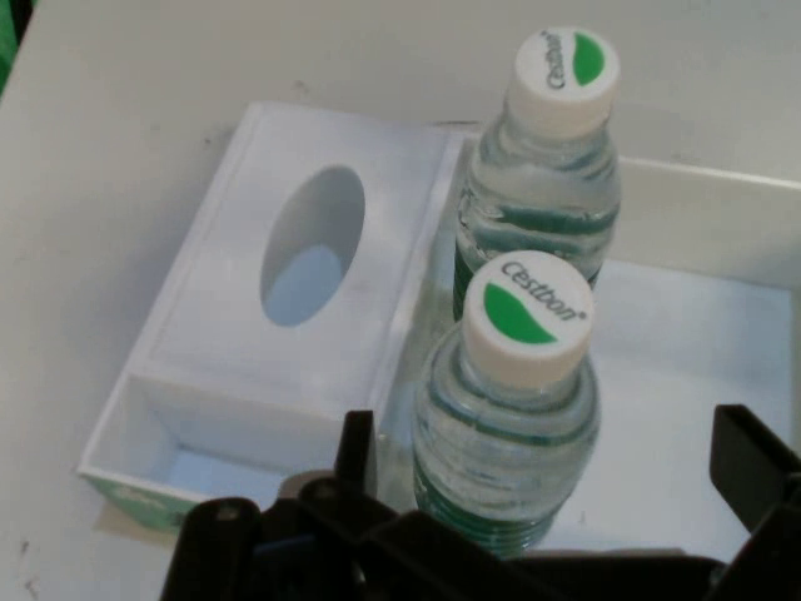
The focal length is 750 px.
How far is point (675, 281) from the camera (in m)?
0.402
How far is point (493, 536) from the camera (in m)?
0.256
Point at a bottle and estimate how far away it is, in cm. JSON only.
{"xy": [507, 413], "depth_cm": 20.1}
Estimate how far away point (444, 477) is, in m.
0.233
